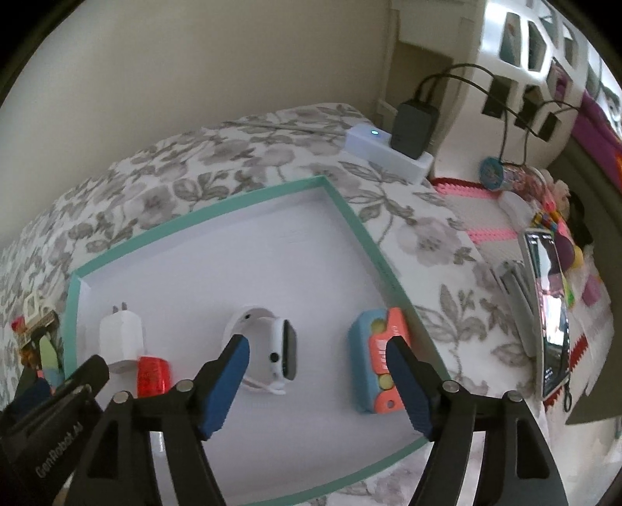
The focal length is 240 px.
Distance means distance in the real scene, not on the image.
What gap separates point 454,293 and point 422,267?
3.9 cm

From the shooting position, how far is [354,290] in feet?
0.62

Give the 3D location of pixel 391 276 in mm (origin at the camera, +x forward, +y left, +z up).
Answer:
(168, -55, -1)

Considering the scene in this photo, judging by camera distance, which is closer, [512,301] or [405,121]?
[512,301]

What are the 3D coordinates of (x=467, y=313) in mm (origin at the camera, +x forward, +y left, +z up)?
(181, -136, -35)

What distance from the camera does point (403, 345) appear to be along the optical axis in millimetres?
97

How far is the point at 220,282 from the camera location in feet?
0.62

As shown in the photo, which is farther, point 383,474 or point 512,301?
point 512,301

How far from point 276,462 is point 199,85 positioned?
54.2 centimetres

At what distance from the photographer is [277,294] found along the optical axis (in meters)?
0.19

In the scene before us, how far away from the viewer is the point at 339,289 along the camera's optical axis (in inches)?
7.46

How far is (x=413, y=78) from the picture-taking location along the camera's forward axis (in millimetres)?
330

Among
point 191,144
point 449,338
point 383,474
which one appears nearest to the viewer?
point 383,474

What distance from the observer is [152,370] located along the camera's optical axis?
0.428 feet

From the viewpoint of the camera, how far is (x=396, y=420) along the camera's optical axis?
0.14 meters

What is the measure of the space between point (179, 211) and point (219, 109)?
10.87 inches

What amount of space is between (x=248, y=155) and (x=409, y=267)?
247mm
